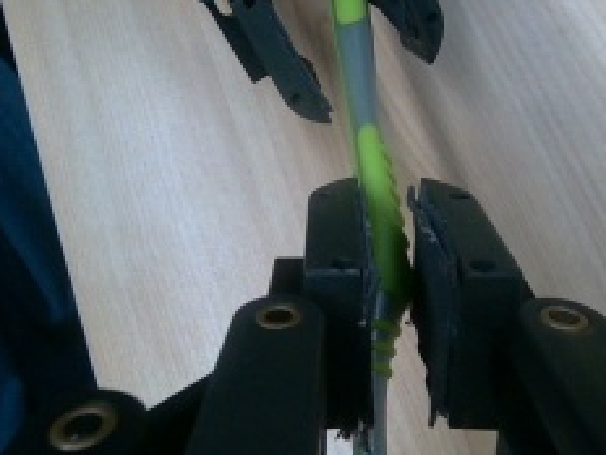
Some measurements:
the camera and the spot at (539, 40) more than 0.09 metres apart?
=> Yes.
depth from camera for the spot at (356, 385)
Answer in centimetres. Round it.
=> ~8 centimetres.
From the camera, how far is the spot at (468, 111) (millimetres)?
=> ~203 millimetres.
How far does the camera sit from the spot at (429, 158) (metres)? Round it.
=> ~0.20 metres.
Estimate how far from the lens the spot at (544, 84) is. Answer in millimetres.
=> ~200 millimetres.
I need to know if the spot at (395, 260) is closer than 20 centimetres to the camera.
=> Yes.
